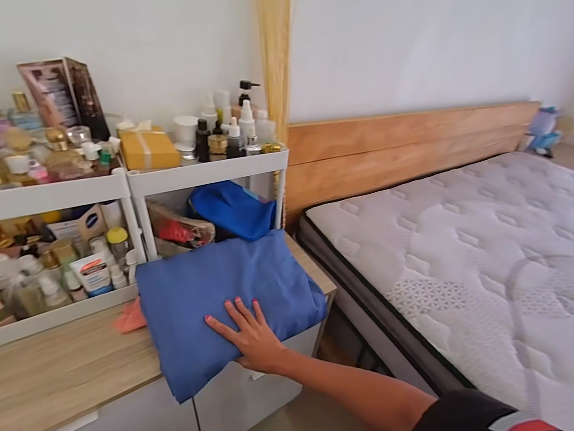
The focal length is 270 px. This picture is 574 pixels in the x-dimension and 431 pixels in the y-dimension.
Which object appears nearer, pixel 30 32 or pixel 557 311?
pixel 30 32

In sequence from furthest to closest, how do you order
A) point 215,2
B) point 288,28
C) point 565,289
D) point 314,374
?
1. point 565,289
2. point 288,28
3. point 215,2
4. point 314,374

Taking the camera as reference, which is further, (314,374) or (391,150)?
(391,150)

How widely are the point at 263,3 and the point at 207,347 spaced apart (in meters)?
0.722

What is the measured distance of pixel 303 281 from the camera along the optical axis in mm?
667

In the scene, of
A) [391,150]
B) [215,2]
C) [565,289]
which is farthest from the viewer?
[391,150]

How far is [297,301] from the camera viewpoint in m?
0.613

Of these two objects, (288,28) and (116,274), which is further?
(288,28)

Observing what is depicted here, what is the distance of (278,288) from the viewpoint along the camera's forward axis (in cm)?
62.3

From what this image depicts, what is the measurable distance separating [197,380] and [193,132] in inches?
19.72

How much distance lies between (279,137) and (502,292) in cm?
73.8

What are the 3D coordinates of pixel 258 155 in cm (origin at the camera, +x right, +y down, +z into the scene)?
(-6.6, -14.1, 64.7)

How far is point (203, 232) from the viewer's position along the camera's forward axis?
70.7 centimetres

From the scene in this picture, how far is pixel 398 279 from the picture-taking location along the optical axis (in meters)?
0.719

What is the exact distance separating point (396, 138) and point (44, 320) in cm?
115.7

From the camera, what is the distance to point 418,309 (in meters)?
0.658

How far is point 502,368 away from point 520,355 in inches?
2.77

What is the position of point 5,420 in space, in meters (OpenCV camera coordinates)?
(-0.447, 0.324, 0.435)

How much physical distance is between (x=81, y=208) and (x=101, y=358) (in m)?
0.328

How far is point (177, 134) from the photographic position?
2.058 ft

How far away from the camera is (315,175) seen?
36.39 inches

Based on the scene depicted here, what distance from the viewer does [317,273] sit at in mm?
753

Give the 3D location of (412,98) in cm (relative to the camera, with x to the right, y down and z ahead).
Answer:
(65.7, -61.3, 143.3)
